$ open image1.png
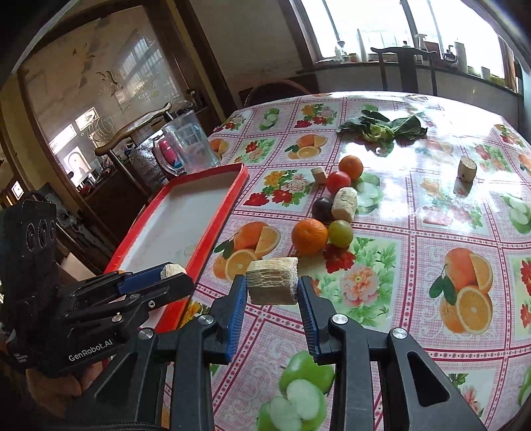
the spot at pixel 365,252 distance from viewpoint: 189 millimeters
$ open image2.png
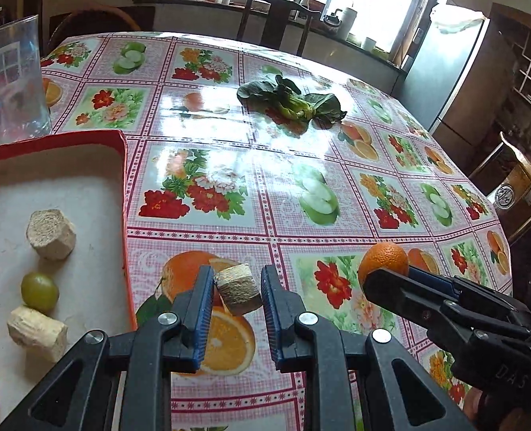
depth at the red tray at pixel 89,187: 173 millimeters
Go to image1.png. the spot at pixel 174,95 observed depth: 1351 millimeters
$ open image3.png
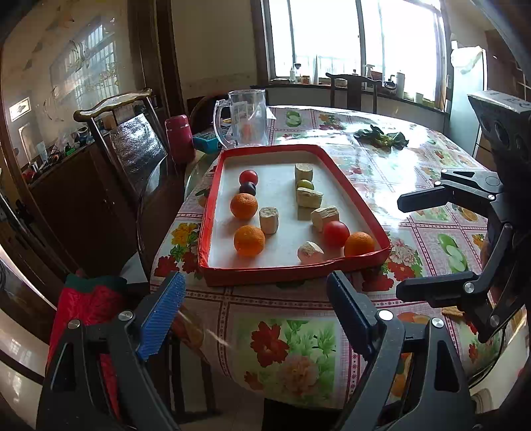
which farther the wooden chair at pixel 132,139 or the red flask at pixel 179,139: the wooden chair
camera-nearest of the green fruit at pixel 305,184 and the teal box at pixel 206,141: the green fruit
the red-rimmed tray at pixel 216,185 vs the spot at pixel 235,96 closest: the red-rimmed tray at pixel 216,185
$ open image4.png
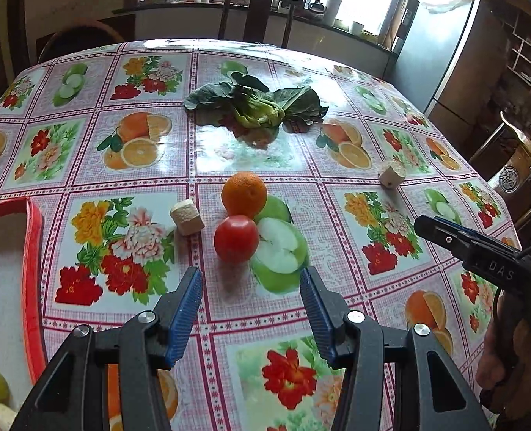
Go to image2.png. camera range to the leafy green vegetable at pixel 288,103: 333 millimeters
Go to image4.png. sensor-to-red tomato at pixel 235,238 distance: 147 millimeters
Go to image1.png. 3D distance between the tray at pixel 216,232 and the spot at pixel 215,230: 4 millimeters
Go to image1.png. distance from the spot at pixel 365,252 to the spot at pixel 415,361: 148 millimeters
